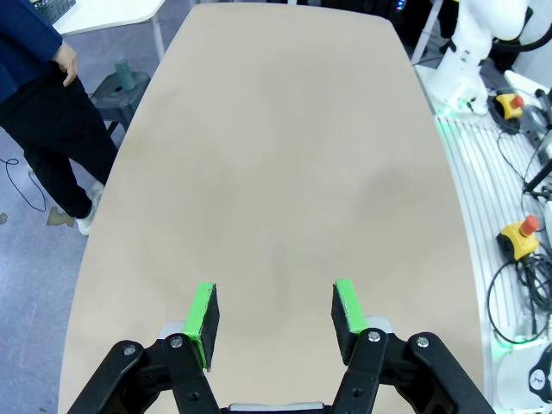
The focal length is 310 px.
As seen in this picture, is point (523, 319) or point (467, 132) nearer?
point (523, 319)

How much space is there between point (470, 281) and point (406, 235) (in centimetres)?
13.1

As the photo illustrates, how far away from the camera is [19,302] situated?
1151 millimetres

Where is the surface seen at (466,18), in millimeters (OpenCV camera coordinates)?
(499, -507, 593)

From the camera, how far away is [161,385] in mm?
93

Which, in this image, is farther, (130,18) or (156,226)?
(130,18)

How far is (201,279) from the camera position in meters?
0.401

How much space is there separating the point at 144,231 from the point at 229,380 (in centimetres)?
24.0

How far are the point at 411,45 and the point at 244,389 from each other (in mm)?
2856

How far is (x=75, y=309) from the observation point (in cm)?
36.6

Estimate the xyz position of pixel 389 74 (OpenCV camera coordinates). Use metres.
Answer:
(0.264, -0.319, 0.642)

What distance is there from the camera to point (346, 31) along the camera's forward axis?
2.384ft

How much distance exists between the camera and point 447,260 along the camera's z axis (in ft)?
1.407

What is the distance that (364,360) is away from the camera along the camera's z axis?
8.6 cm

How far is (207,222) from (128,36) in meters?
2.626

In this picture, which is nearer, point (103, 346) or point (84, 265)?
point (103, 346)

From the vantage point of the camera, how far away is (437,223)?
18.07 inches

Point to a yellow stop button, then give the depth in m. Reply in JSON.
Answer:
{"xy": [519, 237], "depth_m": 0.544}
